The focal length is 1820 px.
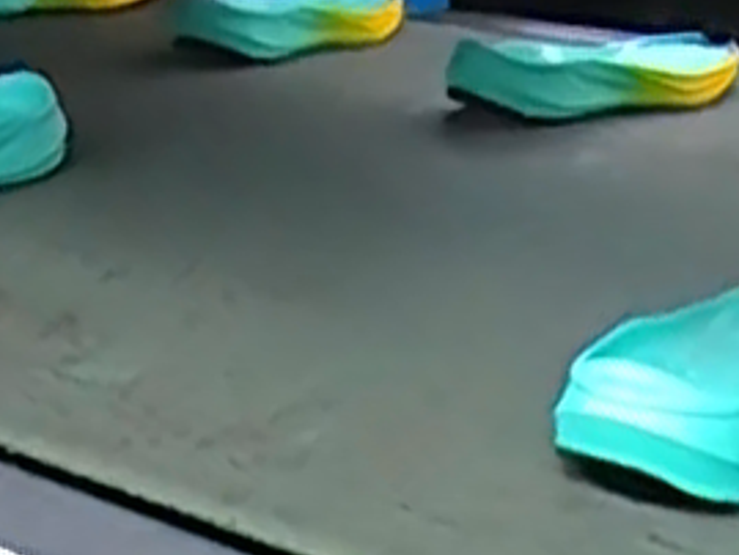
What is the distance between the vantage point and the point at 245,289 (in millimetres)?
719

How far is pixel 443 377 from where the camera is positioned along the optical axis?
0.630 metres

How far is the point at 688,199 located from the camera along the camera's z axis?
2.804 ft

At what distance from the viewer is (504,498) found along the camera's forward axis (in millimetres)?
540

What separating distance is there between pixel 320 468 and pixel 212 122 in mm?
462

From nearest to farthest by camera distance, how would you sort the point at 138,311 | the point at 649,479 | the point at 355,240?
the point at 649,479
the point at 138,311
the point at 355,240

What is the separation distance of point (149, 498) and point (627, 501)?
141 mm

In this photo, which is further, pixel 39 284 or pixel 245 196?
pixel 245 196

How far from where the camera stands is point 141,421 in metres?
0.586

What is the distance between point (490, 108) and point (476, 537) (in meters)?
0.541

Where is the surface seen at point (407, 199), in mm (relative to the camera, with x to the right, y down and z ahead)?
(18, -37, 852)

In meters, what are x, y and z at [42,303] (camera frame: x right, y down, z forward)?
(-0.126, 0.010, 0.702)

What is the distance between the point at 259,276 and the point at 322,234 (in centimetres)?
5.8

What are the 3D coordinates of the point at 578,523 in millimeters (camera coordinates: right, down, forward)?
(60, 71, 529)

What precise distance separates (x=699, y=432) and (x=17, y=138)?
0.438 metres

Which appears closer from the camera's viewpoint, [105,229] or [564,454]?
[564,454]

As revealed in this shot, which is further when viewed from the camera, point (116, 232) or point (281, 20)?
point (281, 20)

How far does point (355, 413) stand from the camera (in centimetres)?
59.9

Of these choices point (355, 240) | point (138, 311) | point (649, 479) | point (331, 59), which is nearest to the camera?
point (649, 479)

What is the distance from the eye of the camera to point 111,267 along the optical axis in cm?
74.9

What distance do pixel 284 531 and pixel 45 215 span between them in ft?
1.135

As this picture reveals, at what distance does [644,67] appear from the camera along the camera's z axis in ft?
3.492

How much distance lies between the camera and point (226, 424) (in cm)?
58.5
